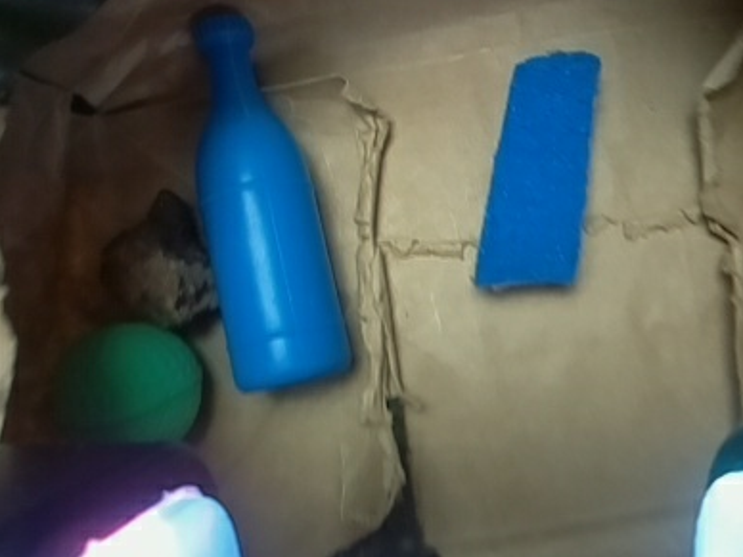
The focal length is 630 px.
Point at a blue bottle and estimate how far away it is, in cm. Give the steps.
Pixel: (263, 238)
Opposite edges: (198, 212), (314, 187)
Span in the image = √((314 - 198)² + (212 - 187)²) = 119 px
True span ≈ 3.2 cm
Distance = focal length · true span / span in the image = 630 · 3.2 / 119 = 16.9 cm
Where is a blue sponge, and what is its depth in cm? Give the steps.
Pixel: (540, 169)
Opposite edges: (524, 287), (560, 52)
Span in the image = √((560 - 524)² + (287 - 52)²) = 238 px
True span ≈ 6.9 cm
Distance = focal length · true span / span in the image = 630 · 6.9 / 238 = 18.3 cm
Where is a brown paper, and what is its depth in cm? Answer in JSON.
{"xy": [594, 389], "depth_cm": 18.9}
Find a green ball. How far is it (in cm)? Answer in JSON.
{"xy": [133, 385], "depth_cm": 16.6}
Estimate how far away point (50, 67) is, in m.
0.157
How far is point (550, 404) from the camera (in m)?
0.189
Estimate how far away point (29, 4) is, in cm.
10.4
